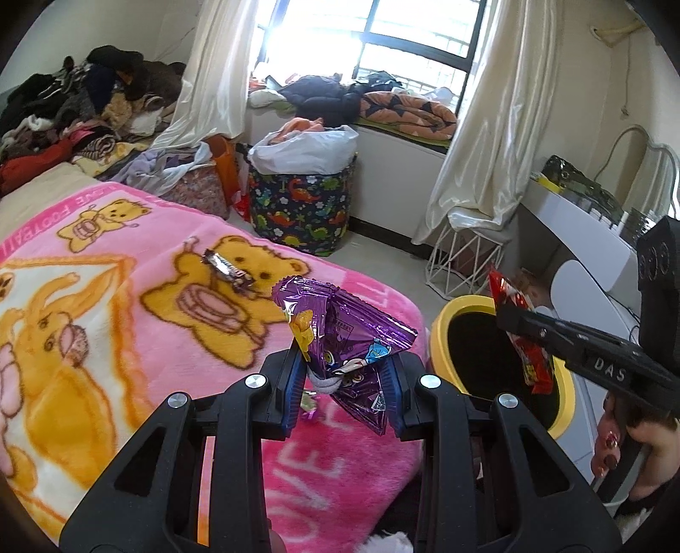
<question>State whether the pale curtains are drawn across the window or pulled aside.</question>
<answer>Pulled aside</answer>
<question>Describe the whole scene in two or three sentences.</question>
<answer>A gripper holds a shiny purple wrapper over a bed with a pink blanket, while a second gripper on the right holds a red packet above a yellow-rimmed bin. A large heap of clothes sits at the back left, and more fabric items lie on the sill of a bright window. A white table with a mirror and small items stands on the right.</answer>
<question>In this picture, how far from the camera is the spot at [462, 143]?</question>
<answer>105.0 cm</answer>
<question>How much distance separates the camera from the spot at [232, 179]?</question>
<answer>147.3 cm</answer>
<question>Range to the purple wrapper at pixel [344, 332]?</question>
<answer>9.9 cm</answer>
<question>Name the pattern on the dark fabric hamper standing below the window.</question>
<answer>Colorful dinosaurs</answer>
